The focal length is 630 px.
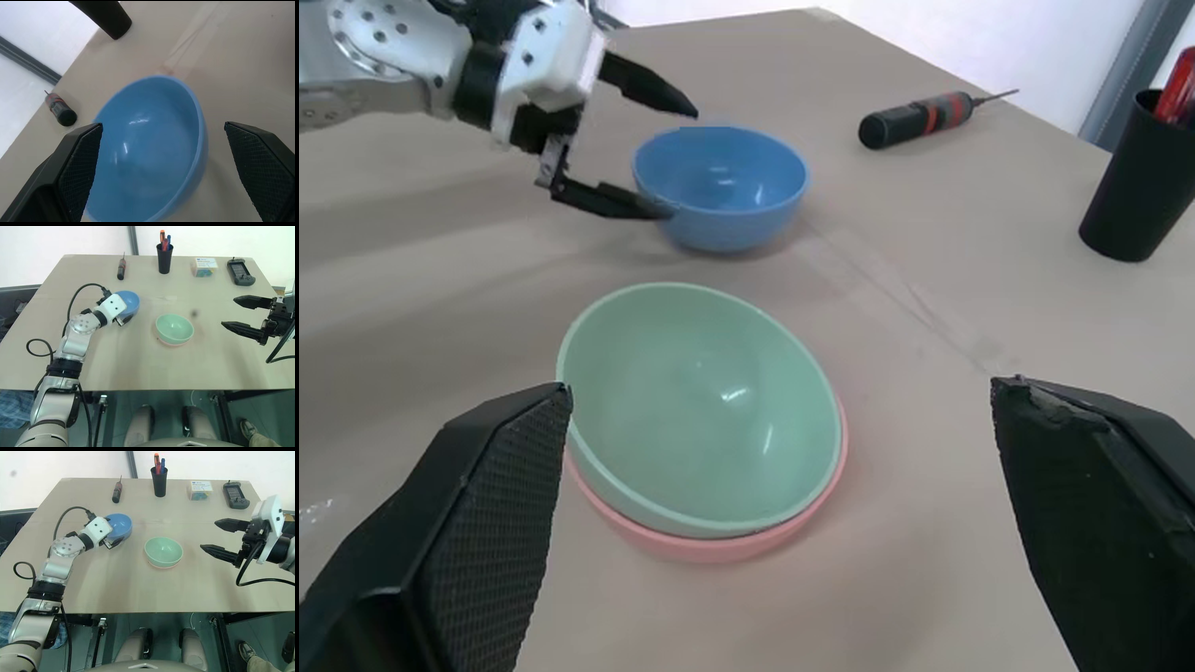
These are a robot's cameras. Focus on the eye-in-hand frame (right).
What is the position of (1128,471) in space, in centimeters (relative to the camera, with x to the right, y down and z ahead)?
(4.1, 1.5, 6.8)

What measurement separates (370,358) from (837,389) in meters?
0.28

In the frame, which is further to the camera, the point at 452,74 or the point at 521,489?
the point at 452,74

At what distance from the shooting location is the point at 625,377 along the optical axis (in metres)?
0.32

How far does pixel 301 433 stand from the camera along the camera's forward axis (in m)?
0.32

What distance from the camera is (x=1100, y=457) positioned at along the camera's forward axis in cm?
7.2

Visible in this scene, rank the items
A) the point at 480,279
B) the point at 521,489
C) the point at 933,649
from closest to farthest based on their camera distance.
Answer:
the point at 521,489 < the point at 933,649 < the point at 480,279

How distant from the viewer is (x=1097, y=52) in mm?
863

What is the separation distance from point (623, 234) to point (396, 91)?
0.17 meters

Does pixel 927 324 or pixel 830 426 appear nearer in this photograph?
pixel 830 426

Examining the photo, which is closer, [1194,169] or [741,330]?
[741,330]

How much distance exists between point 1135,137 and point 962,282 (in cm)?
17.1

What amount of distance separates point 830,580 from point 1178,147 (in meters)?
0.41

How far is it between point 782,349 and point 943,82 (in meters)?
0.56

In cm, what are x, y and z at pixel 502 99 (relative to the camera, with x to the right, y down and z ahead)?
(-13.7, -13.3, 34.2)

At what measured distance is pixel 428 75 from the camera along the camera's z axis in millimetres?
341

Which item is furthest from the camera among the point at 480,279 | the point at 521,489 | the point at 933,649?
the point at 480,279

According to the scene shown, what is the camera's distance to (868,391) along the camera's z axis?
0.39 meters

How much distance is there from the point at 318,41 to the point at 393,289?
14.8 cm

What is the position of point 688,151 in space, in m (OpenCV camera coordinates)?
(-0.047, -0.148, 0.498)

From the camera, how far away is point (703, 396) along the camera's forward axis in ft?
1.13

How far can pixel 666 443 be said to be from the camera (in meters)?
0.33

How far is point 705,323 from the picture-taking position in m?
0.34
